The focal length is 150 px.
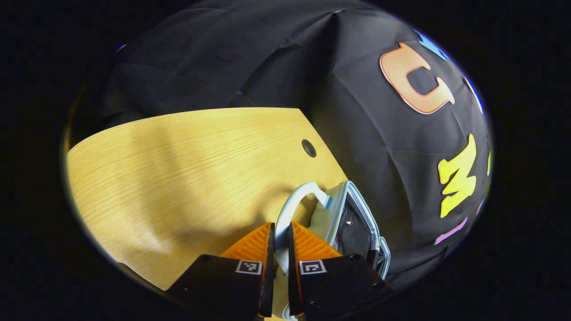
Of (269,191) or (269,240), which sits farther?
(269,191)

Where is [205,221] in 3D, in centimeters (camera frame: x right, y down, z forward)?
(-6.9, 5.9, 9.9)

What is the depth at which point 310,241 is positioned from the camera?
0.096m

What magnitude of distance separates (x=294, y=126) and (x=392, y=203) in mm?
461

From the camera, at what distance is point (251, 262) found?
61 mm

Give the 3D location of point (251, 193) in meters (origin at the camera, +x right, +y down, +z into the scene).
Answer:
(-0.037, 0.039, 0.151)

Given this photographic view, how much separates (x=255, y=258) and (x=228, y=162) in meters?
0.113

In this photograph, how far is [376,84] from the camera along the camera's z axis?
287mm

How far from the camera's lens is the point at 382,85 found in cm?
28.1

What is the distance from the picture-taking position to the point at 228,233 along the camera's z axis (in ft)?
0.354

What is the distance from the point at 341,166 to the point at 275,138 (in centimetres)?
29.5

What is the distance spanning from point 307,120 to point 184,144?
14.99 inches

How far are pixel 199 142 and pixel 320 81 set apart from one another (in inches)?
15.82

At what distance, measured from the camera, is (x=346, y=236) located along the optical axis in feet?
0.632

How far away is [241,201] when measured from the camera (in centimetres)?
13.6

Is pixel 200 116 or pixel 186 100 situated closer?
pixel 200 116

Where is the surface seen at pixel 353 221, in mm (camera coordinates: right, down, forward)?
(130, 129, 225)

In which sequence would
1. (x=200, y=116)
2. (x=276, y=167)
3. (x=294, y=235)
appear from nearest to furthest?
(x=294, y=235) → (x=200, y=116) → (x=276, y=167)

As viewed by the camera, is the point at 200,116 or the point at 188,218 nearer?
the point at 188,218

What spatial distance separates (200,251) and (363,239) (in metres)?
0.290

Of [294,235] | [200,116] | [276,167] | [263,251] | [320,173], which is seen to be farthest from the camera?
[320,173]

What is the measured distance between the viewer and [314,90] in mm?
384

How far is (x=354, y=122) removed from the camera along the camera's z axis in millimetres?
367
